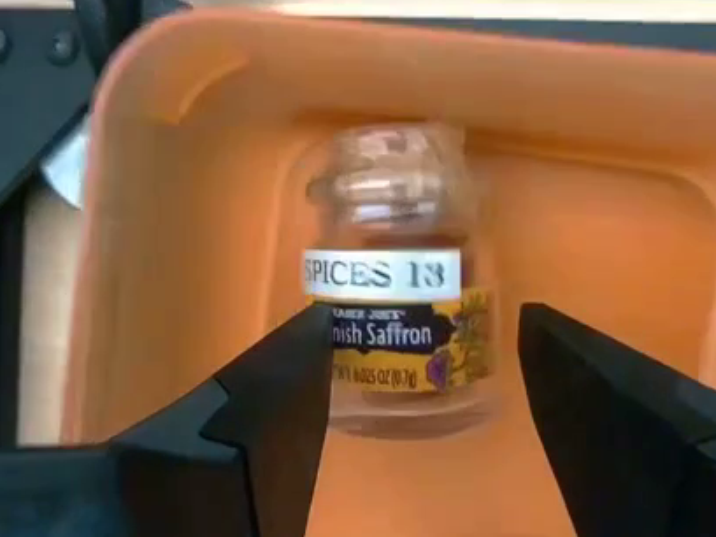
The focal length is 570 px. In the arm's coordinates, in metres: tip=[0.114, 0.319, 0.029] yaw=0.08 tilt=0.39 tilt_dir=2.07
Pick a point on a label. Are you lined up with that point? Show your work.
Label: at (348, 362)
Going straight down, the gripper lands at: (418, 336)
Error right in the image ≈ -0.014 m
Error up in the image ≈ -0.006 m
Image right, in the arm's axes = (cos(yaw), sin(yaw)) = (cos(0.08), sin(0.08)) = (0.997, 0.080)
Image up, in the arm's axes = (-sin(yaw), cos(yaw)) = (-0.080, 0.997)
Move = error right * image right + error up * image up = -0.014 * (0.997, 0.080) + (-0.006) * (-0.080, 0.997) = (-0.013, -0.007) m
New position = tip + move = (0.114, 0.319) + (-0.013, -0.007) = (0.101, 0.312) m
Distance to move = sqrt((-0.013)^2 + (-0.007)^2) = 0.015 m
Lined up (within 0.02 m)? 0.015 < 0.02, so yes
